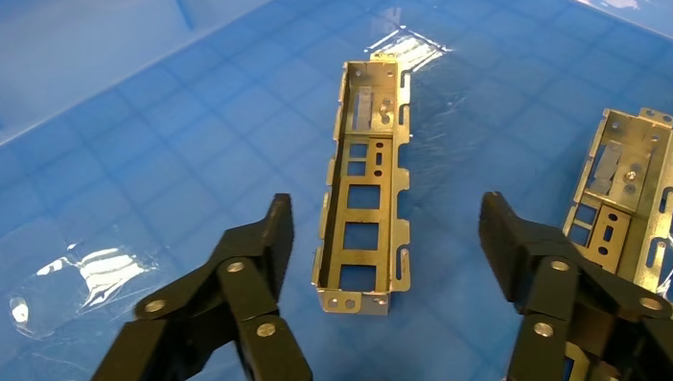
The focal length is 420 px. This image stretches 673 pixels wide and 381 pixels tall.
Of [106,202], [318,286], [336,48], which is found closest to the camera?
[318,286]

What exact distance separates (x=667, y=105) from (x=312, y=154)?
0.615ft

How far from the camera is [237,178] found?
211mm

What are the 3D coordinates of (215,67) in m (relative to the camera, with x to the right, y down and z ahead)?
(-0.075, -0.076, 0.263)

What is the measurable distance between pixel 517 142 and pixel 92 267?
0.683 feet

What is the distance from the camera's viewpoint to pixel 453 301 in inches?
6.40

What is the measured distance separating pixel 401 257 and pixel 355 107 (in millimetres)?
98

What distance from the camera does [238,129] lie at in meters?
0.231

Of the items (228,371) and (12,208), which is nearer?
(228,371)

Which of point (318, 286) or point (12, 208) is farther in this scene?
point (12, 208)

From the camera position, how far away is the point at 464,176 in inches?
7.72

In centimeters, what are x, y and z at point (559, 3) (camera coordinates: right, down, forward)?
(14.7, -12.3, 26.6)

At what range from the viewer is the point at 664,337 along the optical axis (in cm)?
8.4

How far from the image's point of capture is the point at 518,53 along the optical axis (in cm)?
24.2

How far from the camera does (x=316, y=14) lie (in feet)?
0.934

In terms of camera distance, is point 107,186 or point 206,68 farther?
point 206,68

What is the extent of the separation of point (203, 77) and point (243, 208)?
104 mm

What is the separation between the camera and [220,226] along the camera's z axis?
196 mm

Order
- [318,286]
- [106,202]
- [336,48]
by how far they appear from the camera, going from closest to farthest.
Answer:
[318,286], [106,202], [336,48]

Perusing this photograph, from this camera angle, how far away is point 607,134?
0.600 feet

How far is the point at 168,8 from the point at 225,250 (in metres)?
0.200

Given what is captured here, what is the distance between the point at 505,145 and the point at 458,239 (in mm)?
60

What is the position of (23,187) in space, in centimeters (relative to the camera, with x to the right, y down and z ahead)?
(-16.2, -0.1, 22.4)
